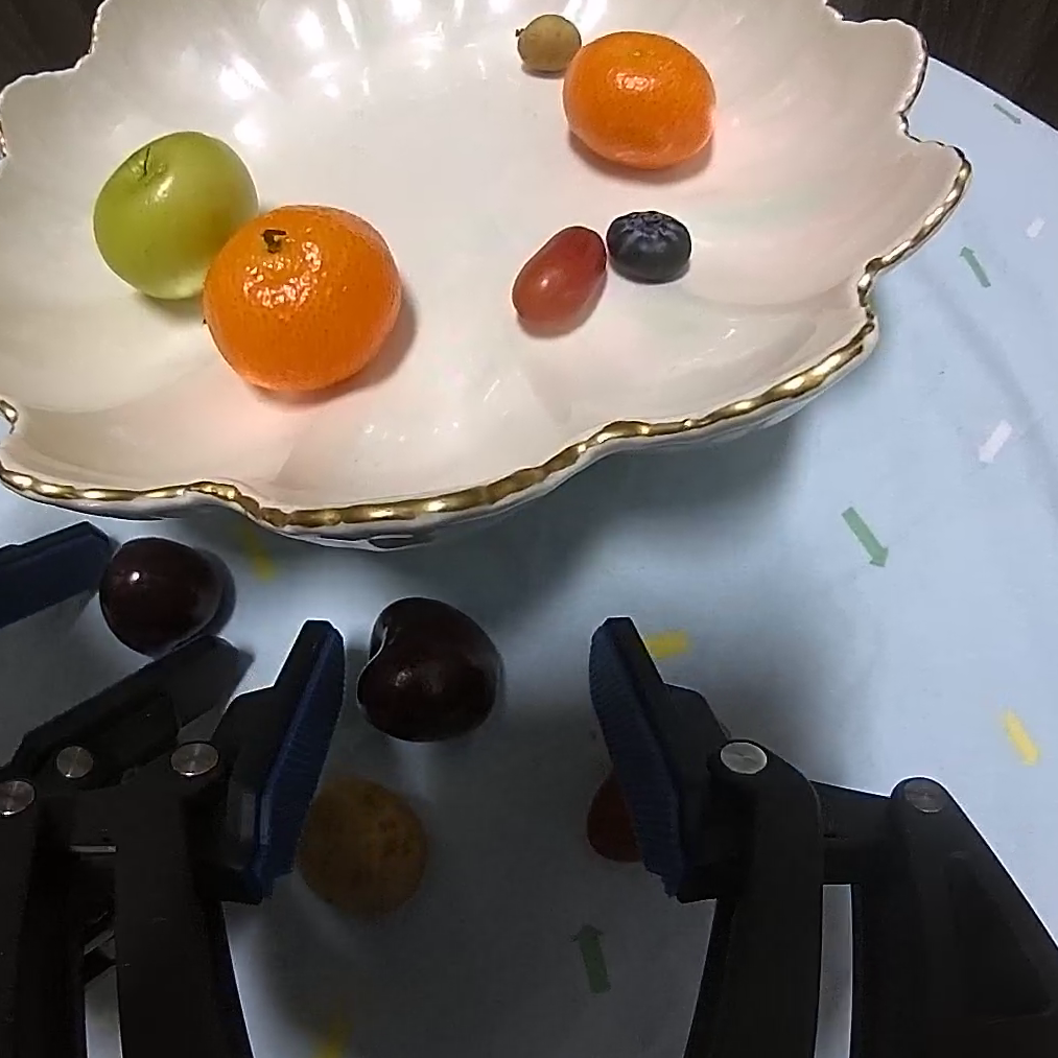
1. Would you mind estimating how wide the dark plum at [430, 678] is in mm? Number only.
25
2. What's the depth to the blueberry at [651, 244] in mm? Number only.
150
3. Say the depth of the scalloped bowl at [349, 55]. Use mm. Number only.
222
